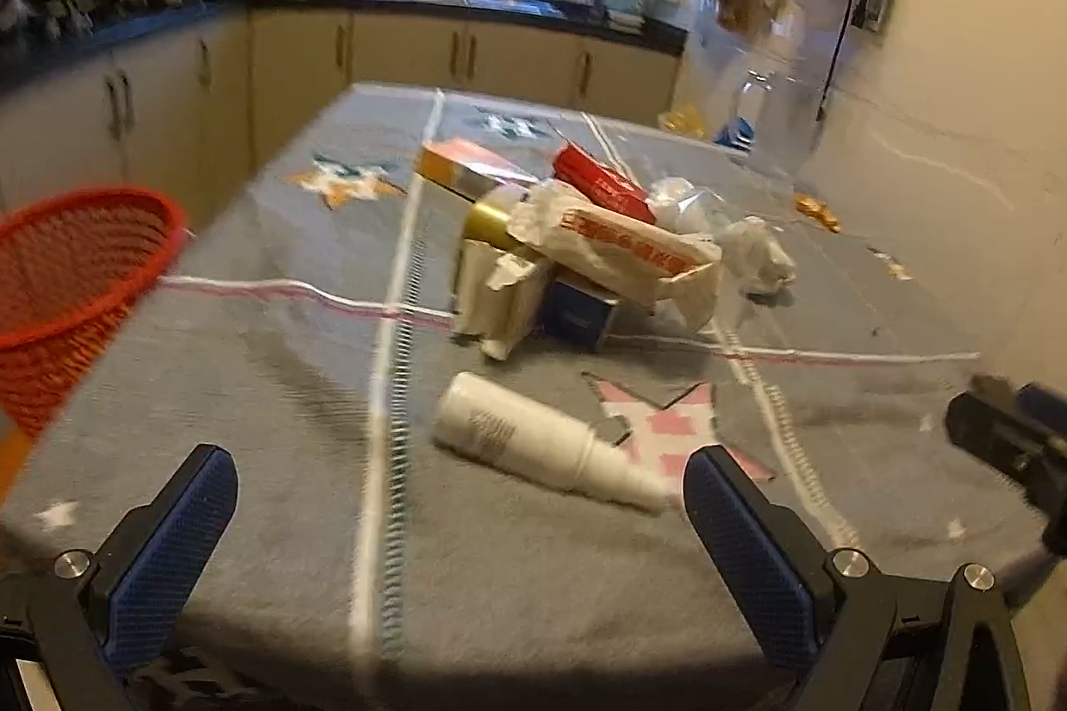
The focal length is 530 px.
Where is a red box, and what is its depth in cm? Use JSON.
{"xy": [603, 183], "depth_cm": 28.7}
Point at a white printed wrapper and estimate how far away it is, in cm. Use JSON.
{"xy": [625, 244], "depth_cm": 25.3}
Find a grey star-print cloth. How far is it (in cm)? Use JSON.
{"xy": [258, 412], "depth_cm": 21.4}
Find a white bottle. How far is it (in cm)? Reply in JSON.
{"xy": [534, 442], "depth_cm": 19.3}
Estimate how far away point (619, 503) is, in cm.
19.5
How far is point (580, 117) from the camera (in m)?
0.708
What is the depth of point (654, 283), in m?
0.258
